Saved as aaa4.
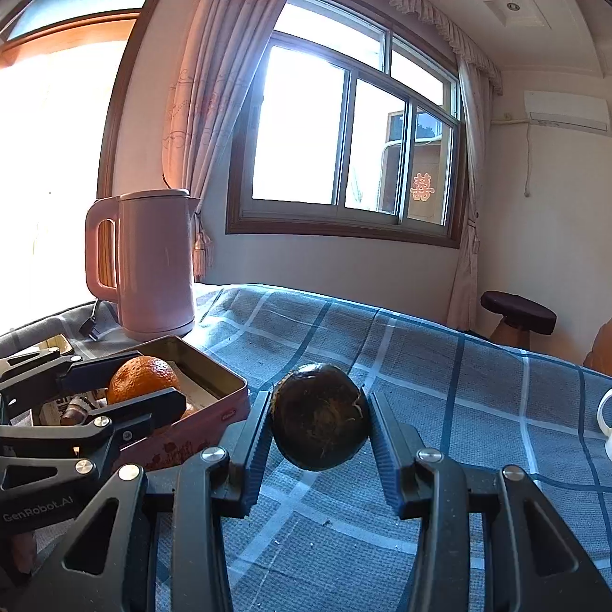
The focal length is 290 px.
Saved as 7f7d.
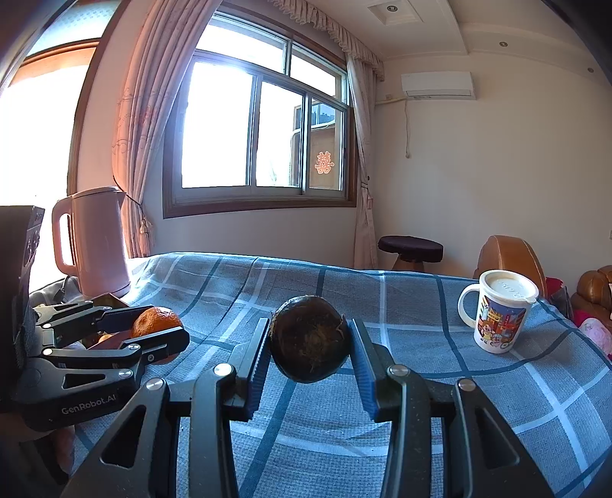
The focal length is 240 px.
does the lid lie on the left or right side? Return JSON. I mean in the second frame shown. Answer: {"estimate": "right"}
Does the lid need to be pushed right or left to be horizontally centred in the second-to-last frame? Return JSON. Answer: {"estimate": "right"}
